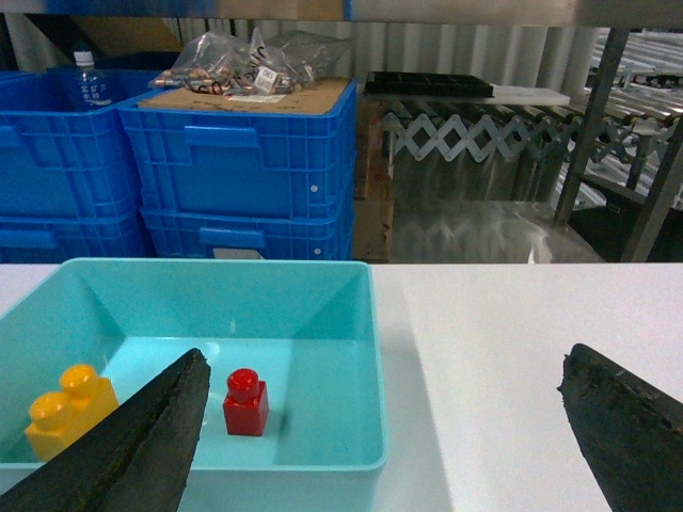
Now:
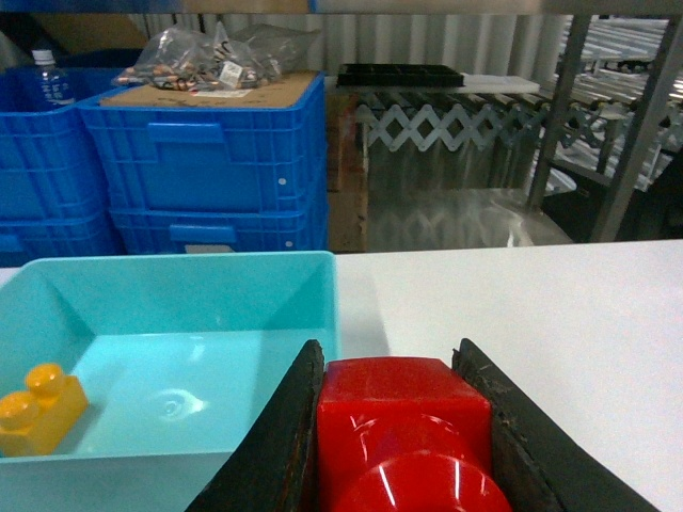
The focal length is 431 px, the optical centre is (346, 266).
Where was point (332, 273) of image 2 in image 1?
[368, 285]
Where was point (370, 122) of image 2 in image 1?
[397, 130]
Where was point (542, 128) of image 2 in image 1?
[571, 142]
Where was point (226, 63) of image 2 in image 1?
[261, 68]
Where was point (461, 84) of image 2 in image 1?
[490, 95]
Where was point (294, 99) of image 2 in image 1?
[328, 106]
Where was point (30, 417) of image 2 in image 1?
[63, 418]
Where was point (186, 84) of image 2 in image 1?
[221, 88]
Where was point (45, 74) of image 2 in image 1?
[84, 75]
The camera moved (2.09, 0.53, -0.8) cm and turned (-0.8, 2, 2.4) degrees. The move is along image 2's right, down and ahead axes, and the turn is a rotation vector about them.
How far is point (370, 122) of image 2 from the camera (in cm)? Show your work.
Same point in image 1: (397, 130)
Lens distortion: small
With the camera's turn undone = (397, 130) rotated by (0.8, -2, -2.4) degrees = (376, 122)
Disparity in x = 376 − 370 = 6 px, too small to triangulate
Depth by eye ≈ 146.9 cm
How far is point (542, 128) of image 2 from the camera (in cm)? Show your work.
Same point in image 1: (571, 142)
Lens distortion: small
With the camera's turn undone = (571, 142) rotated by (0.8, -2, -2.4) degrees = (548, 129)
Disparity in x = 548 − 542 = 6 px, too small to triangulate
Depth by eye ≈ 156.8 cm
